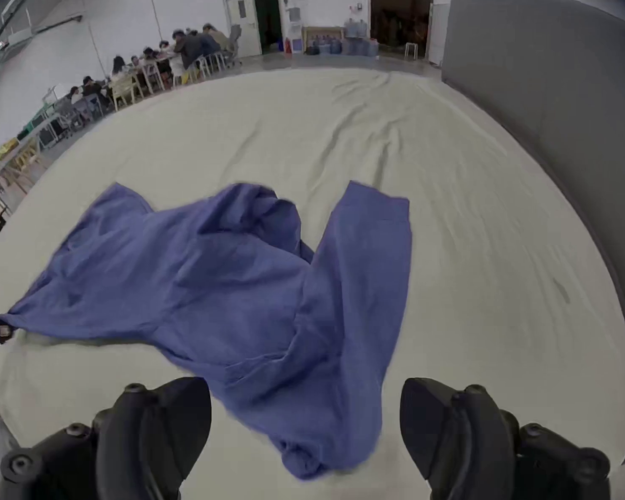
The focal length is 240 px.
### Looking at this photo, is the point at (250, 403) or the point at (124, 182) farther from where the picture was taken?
point at (124, 182)

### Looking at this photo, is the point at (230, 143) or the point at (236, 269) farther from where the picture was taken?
point at (230, 143)

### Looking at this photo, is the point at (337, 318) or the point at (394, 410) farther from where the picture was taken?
point at (337, 318)

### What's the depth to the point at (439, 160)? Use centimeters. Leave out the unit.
36.7

